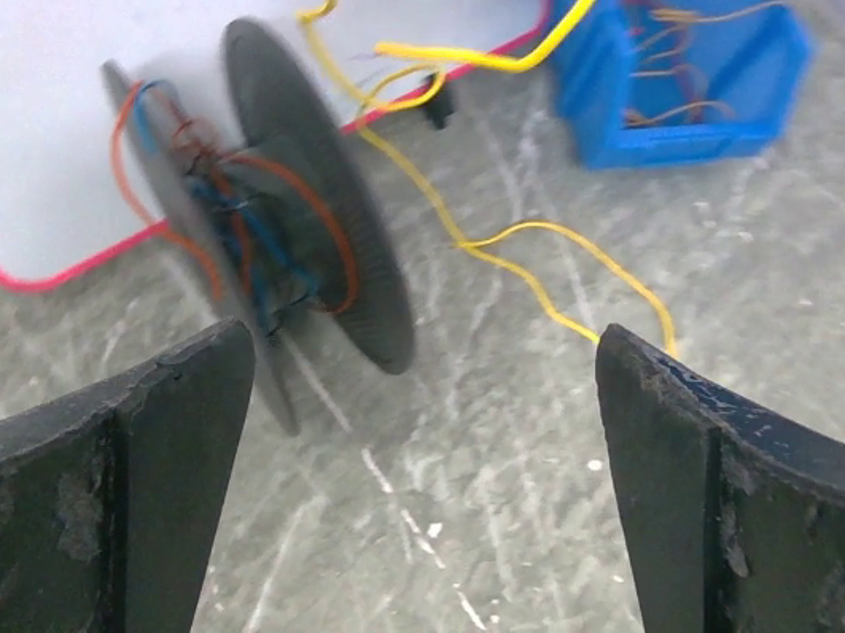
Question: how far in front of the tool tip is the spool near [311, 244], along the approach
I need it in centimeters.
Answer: 13.2 cm

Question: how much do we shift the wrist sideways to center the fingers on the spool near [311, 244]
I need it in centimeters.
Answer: 6.2 cm left

